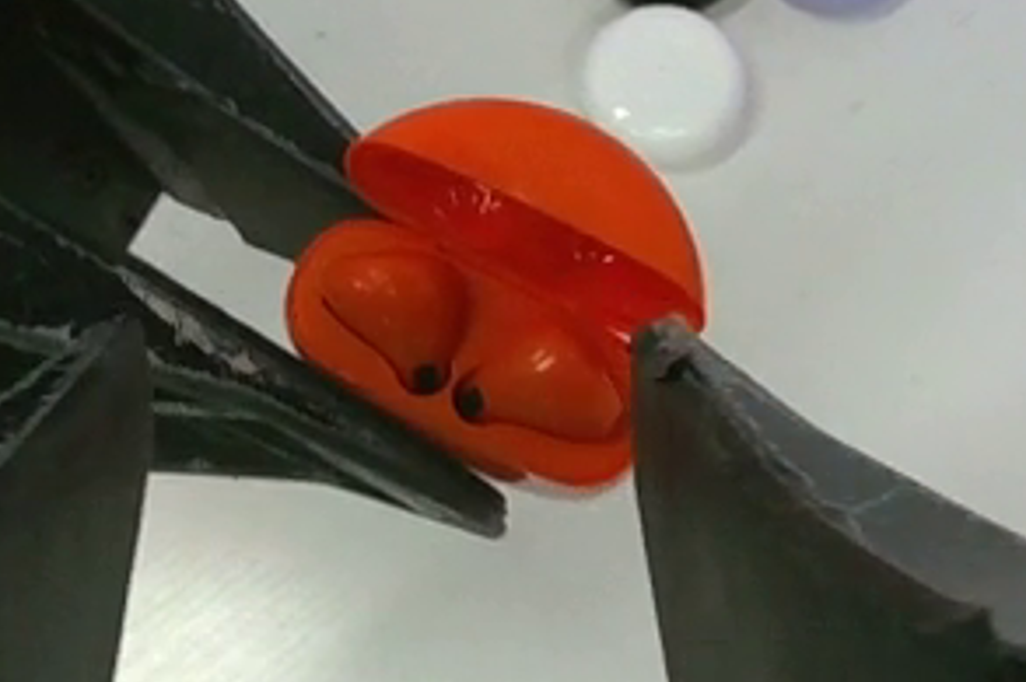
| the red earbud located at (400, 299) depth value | 0.166m. |
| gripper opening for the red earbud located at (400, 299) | 0.017m. |
